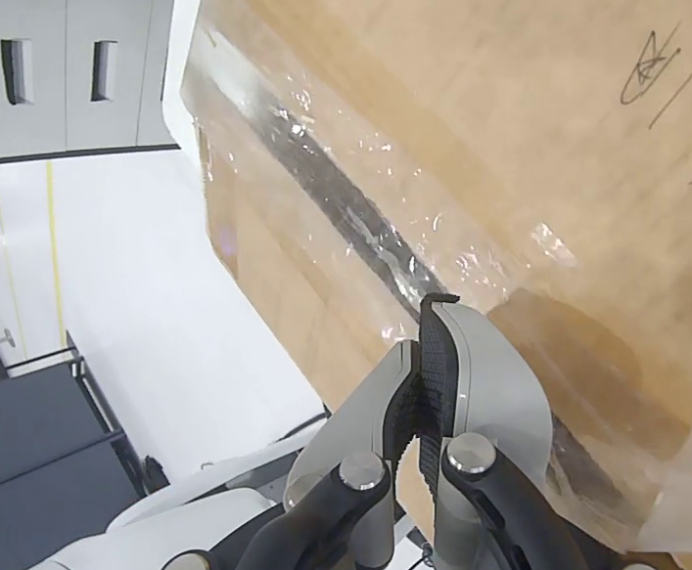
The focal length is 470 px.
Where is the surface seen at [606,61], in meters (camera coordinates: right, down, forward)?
(0.068, -0.058, 0.118)

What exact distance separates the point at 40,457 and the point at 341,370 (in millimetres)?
2142

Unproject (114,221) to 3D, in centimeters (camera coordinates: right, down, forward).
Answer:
(-93.1, -23.6, 209.6)

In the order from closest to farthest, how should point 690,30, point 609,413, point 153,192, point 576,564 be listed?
point 576,564 → point 690,30 → point 609,413 → point 153,192

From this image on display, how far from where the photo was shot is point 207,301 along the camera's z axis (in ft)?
5.750

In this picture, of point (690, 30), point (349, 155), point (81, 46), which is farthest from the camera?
point (81, 46)

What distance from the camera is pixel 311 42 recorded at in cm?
18.5

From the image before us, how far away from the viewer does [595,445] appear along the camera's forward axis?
131 millimetres

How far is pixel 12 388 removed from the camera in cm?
196.8

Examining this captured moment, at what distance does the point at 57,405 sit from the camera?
201.2 cm

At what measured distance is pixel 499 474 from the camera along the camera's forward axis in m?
0.073

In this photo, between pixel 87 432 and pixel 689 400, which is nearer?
pixel 689 400

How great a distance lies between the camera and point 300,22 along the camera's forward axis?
0.187 meters

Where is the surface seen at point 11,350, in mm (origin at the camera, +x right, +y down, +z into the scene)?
(-1967, 411, 3071)

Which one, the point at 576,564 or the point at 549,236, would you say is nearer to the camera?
the point at 576,564

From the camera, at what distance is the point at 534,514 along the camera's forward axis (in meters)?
0.068

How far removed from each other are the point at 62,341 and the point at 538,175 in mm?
2985

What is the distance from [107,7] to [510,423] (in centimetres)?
90.6

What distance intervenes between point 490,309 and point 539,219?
33 mm

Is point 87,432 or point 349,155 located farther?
point 87,432

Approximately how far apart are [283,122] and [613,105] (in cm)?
12.6

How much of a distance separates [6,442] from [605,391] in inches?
89.50

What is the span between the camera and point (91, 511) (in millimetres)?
1907
